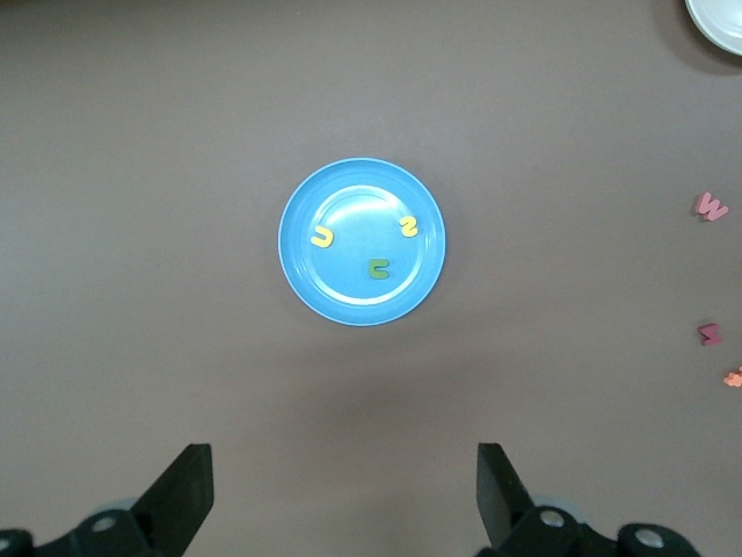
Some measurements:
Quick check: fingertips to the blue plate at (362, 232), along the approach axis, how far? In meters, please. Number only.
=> 0.392
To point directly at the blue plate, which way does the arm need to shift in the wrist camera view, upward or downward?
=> up
